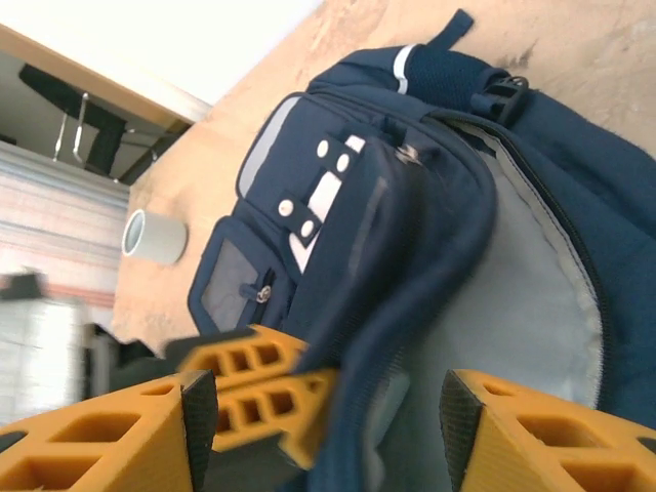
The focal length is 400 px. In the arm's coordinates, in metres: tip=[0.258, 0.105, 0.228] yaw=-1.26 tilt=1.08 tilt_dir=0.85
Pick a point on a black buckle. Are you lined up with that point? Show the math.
Black buckle: at (502, 99)
Where the gripper would land if lowered straight down: (579, 405)
Offset right in the picture ~ 0.007 m (as if seen from straight overhead; perspective puts the point's pixel left of the landing spot)
Offset up in the picture ~ 0.193 m
Picture right, in the arm's axes = (cos(yaw), sin(yaw)) = (cos(-1.26), sin(-1.26)) = (0.306, -0.952)
Picture up, in the arm's axes = (-sin(yaw), cos(yaw)) = (0.952, 0.306)
Move = offset right * picture right + offset up * picture up = 0.007 * (0.306, -0.952) + 0.193 * (0.952, 0.306) = (0.186, 0.052) m
Goal = tip + move = (0.258, 0.105) + (0.186, 0.052) = (0.444, 0.157) m
Distance to move = sqrt(0.186**2 + 0.052**2) = 0.193 m
Lined up (within 0.02 m)? 0.193 >= 0.02, so no
